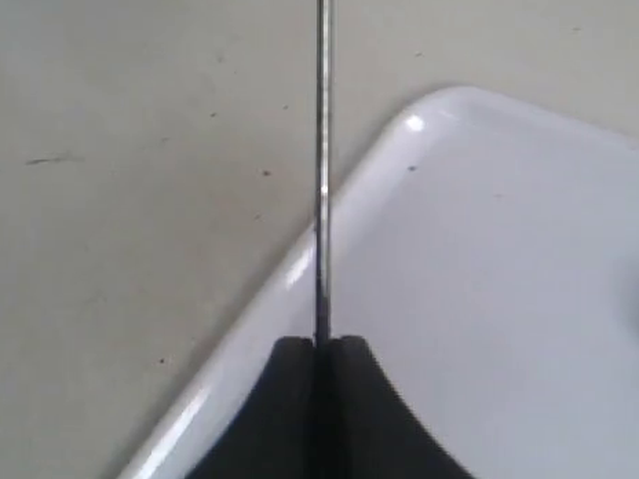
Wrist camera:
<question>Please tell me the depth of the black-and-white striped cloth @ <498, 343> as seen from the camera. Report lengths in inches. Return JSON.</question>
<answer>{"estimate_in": null}</answer>
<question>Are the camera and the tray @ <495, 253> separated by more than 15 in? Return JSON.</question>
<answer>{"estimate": false}</answer>
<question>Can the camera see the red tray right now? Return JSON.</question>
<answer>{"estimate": false}</answer>
